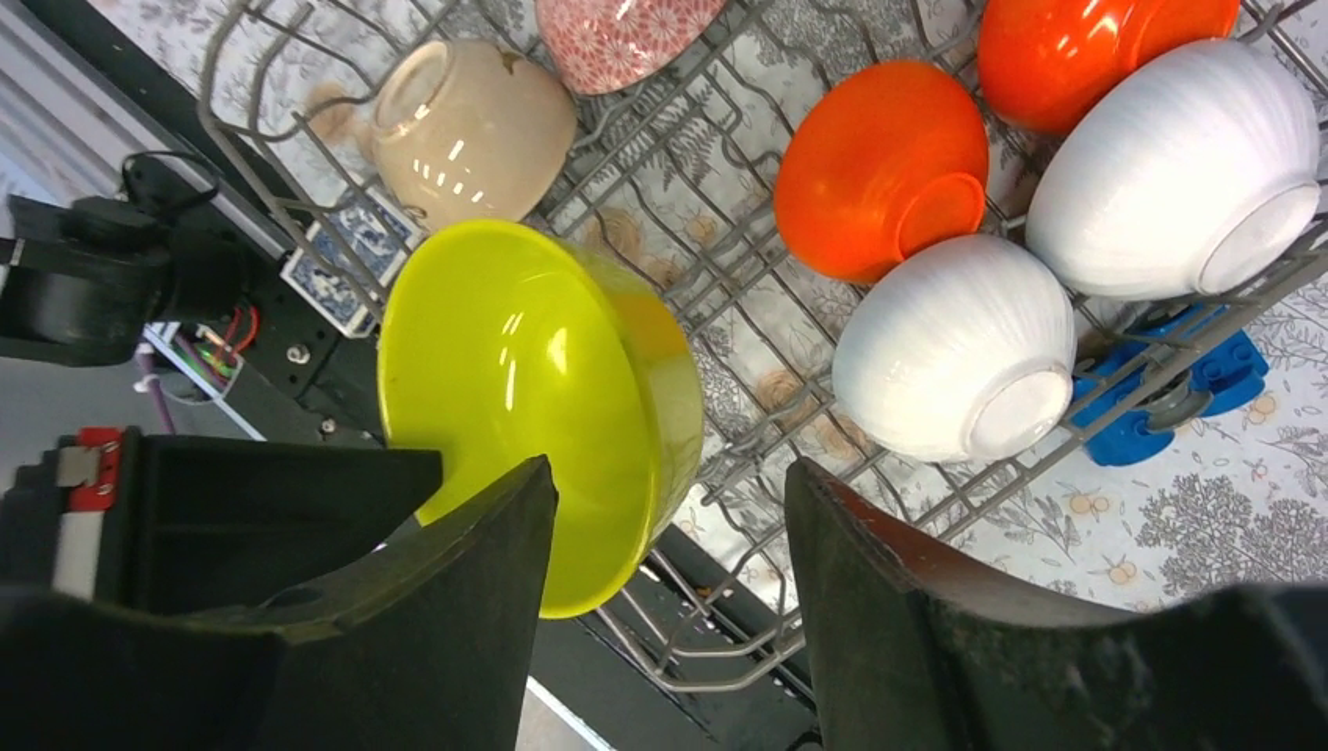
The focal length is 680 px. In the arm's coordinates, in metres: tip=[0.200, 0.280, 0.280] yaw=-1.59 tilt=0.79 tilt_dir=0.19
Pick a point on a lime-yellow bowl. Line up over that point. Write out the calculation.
Lime-yellow bowl: pixel (537, 363)
Where the gripper would land: (685, 447)
Gap right in the picture ~ -0.062 m
Gap up in the picture ~ 0.016 m
Picture right, in the arm's axes = (cos(yaw), sin(yaw)) = (cos(-1.59), sin(-1.59)) = (-0.019, -1.000)
Picture up, in the arm's axes = (-sin(yaw), cos(yaw)) = (1.000, -0.019)
Move = gap right * picture right + gap up * picture up = -0.062 * (-0.019, -1.000) + 0.016 * (1.000, -0.019) = (0.017, 0.062) m
Target = tip + move = (0.200, 0.280) + (0.017, 0.062) = (0.217, 0.342) m
Distance to move = sqrt(0.017**2 + 0.062**2) = 0.064 m
Lined up before the move (within 0.02 m)? 0.064 >= 0.02, so no
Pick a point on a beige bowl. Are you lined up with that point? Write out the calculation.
Beige bowl: pixel (472, 110)
Where the gripper would land: (685, 447)
Gap right in the picture ~ -0.136 m
Gap up in the picture ~ 0.132 m
Picture right, in the arm's axes = (cos(yaw), sin(yaw)) = (cos(-1.59), sin(-1.59)) = (-0.019, -1.000)
Picture up, in the arm's axes = (-sin(yaw), cos(yaw)) = (1.000, -0.019)
Move = gap right * picture right + gap up * picture up = -0.136 * (-0.019, -1.000) + 0.132 * (1.000, -0.019) = (0.135, 0.133) m
Target = tip + move = (0.200, 0.280) + (0.135, 0.133) = (0.335, 0.413) m
Distance to move = sqrt(0.135**2 + 0.133**2) = 0.190 m
Lined up (within 0.02 m)? 0.190 >= 0.02, so no
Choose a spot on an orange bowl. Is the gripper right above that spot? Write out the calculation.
Orange bowl: pixel (882, 171)
Where the gripper would land: (685, 447)
Gap right in the picture ~ 0.058 m
Gap up in the picture ~ 0.094 m
Picture right, in the arm's axes = (cos(yaw), sin(yaw)) = (cos(-1.59), sin(-1.59)) = (-0.019, -1.000)
Picture up, in the arm's axes = (-sin(yaw), cos(yaw)) = (1.000, -0.019)
Move = gap right * picture right + gap up * picture up = 0.058 * (-0.019, -1.000) + 0.094 * (1.000, -0.019) = (0.093, -0.060) m
Target = tip + move = (0.200, 0.280) + (0.093, -0.060) = (0.293, 0.220) m
Distance to move = sqrt(0.093**2 + (-0.060)**2) = 0.111 m
Lined up (within 0.02 m)? 0.111 >= 0.02, so no
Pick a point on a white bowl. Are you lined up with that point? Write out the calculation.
White bowl: pixel (1178, 191)
Where the gripper would land: (685, 447)
Gap right in the picture ~ 0.171 m
Gap up in the picture ~ 0.080 m
Picture right, in the arm's axes = (cos(yaw), sin(yaw)) = (cos(-1.59), sin(-1.59)) = (-0.019, -1.000)
Picture up, in the arm's axes = (-sin(yaw), cos(yaw)) = (1.000, -0.019)
Move = gap right * picture right + gap up * picture up = 0.171 * (-0.019, -1.000) + 0.080 * (1.000, -0.019) = (0.077, -0.173) m
Target = tip + move = (0.200, 0.280) + (0.077, -0.173) = (0.277, 0.107) m
Distance to move = sqrt(0.077**2 + (-0.173)**2) = 0.189 m
Lined up (within 0.02 m)? 0.189 >= 0.02, so no
